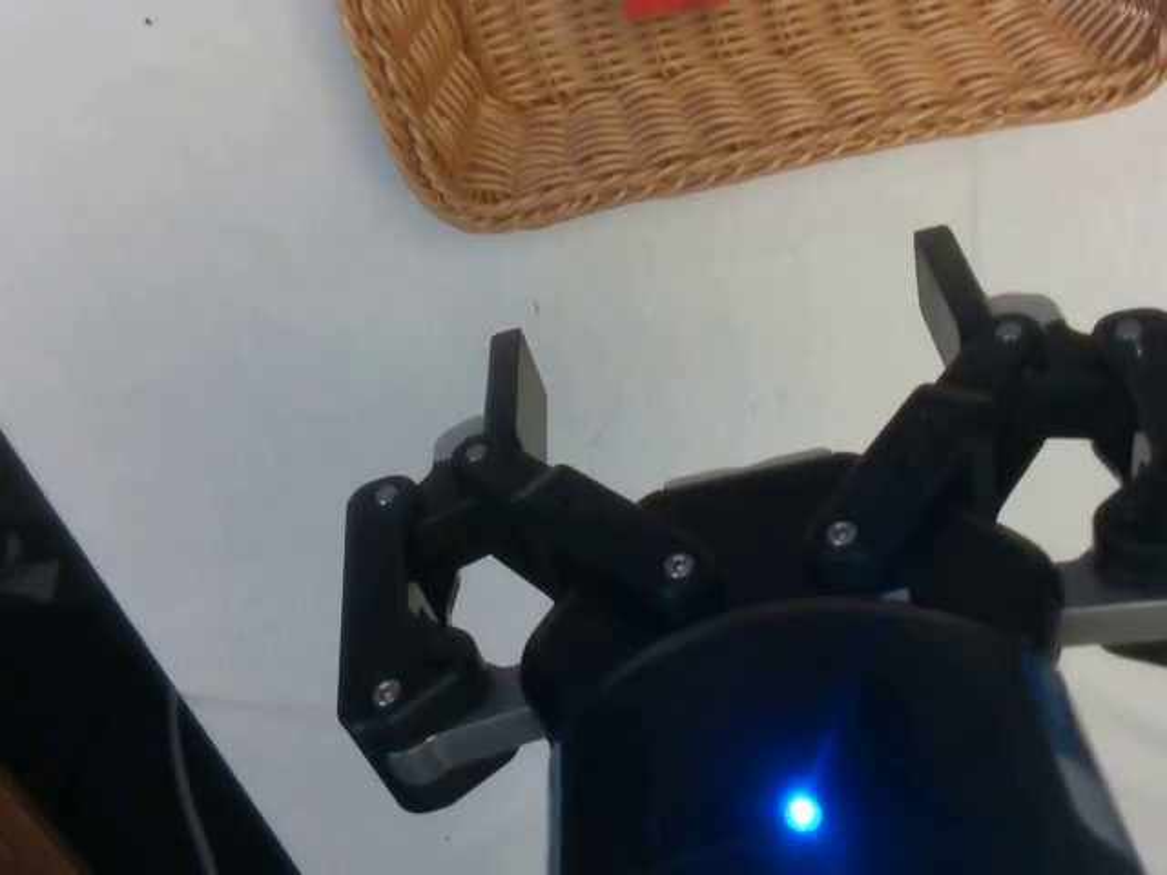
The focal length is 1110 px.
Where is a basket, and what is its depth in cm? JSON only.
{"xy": [533, 113], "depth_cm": 46.4}
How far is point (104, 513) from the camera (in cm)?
62.8
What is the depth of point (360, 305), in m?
0.542
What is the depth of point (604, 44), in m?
0.451
